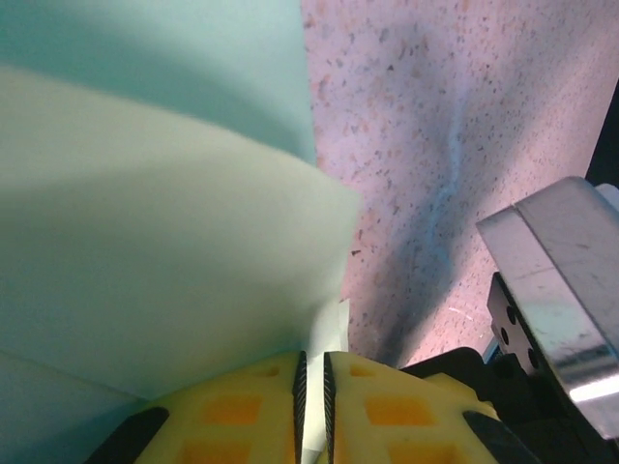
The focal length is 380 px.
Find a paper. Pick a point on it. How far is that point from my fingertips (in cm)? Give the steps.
Where the fingertips would meet: pixel (314, 369), depth ≈ 9.3 cm
Paper: pixel (175, 250), depth ≈ 6.2 cm
Ahead = object depth - fingertip depth = 6.2 - 9.3 = -3.1 cm
Right of the fingertips ≈ -2.3 cm
Down from the fingertips ≈ -3.1 cm
Straight-line distance = √(ahead² + right² + down²) = √((-3.1)² + (-2.3)² + (-3.1)²) = 5.0 cm
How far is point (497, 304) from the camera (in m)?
0.14
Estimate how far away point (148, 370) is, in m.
0.07
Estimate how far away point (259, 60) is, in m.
0.06
